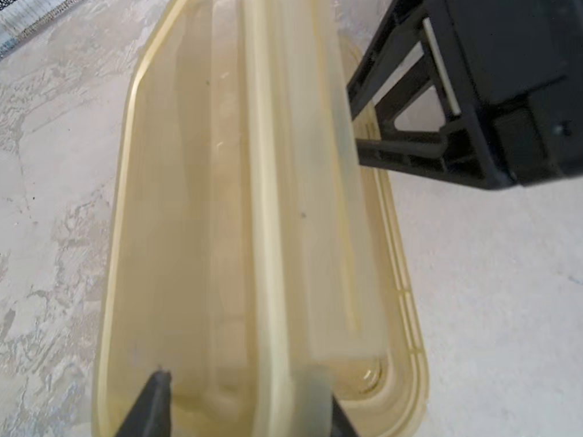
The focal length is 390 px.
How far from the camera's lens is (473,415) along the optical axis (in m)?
0.186

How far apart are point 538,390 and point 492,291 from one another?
0.125 ft

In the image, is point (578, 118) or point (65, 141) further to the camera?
point (65, 141)

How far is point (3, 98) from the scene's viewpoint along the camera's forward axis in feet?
1.123

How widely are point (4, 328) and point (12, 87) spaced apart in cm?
22.7

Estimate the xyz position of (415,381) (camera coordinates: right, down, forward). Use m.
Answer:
(0.053, 0.066, 0.192)

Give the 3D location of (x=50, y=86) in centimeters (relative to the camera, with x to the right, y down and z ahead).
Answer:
(-22.9, -11.7, 32.8)

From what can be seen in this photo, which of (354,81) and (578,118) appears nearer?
(578,118)

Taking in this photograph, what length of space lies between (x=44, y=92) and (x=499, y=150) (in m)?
0.374

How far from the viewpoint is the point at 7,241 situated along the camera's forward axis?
28.4cm

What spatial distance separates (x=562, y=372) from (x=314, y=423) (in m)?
0.153

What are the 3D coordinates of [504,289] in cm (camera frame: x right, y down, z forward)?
(9.5, 2.8, 19.6)

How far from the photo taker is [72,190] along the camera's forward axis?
0.926 ft

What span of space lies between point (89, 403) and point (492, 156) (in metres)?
0.242

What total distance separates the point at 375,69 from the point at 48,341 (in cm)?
25.5

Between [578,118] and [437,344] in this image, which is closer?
[578,118]

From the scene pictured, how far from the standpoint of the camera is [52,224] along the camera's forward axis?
27.7cm

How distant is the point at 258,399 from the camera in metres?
0.071

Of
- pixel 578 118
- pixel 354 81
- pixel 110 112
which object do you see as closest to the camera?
pixel 578 118

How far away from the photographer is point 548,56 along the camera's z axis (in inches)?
3.53

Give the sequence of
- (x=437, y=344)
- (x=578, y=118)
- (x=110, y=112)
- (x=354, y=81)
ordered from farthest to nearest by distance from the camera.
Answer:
(x=110, y=112) → (x=437, y=344) → (x=354, y=81) → (x=578, y=118)

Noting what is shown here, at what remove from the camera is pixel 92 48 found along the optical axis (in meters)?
0.327

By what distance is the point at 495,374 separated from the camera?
0.618ft
